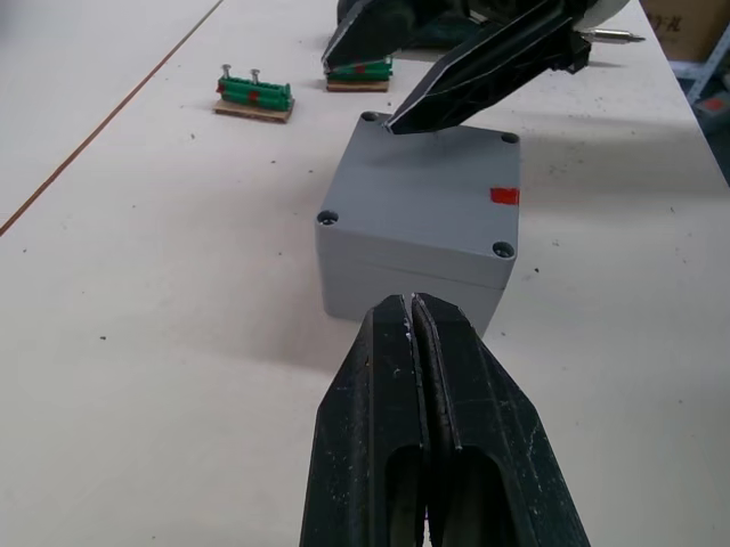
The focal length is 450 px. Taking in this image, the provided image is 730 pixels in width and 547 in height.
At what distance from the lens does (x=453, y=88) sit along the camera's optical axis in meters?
0.163

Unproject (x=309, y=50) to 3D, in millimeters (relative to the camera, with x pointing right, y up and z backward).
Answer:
(-43, 169, -345)

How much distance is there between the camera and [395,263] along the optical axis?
0.157m

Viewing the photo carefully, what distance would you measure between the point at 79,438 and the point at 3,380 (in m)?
0.044

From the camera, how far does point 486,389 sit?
6.5cm

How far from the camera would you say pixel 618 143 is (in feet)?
0.932

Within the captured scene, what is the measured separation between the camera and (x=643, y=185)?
25.9cm

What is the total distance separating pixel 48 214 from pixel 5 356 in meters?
0.082

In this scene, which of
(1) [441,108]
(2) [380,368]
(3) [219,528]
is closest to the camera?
(2) [380,368]

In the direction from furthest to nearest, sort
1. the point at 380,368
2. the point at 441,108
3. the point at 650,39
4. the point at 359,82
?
1. the point at 650,39
2. the point at 359,82
3. the point at 441,108
4. the point at 380,368

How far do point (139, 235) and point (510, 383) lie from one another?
20.7 centimetres

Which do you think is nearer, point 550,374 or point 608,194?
point 550,374

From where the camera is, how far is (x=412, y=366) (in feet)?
0.229

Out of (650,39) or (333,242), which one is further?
(650,39)

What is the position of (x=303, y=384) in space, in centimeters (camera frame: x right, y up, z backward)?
(-2.4, -4.5, -17.5)

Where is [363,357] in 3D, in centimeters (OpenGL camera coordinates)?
(0.0, -1.4, -7.5)

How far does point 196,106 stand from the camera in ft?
0.965

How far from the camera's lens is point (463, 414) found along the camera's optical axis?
0.060 m

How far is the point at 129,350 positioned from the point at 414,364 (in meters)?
0.154

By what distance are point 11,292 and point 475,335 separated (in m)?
0.216

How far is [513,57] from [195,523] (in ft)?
0.630

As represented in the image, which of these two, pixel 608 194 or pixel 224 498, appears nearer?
pixel 224 498

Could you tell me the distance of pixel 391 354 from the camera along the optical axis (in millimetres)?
71
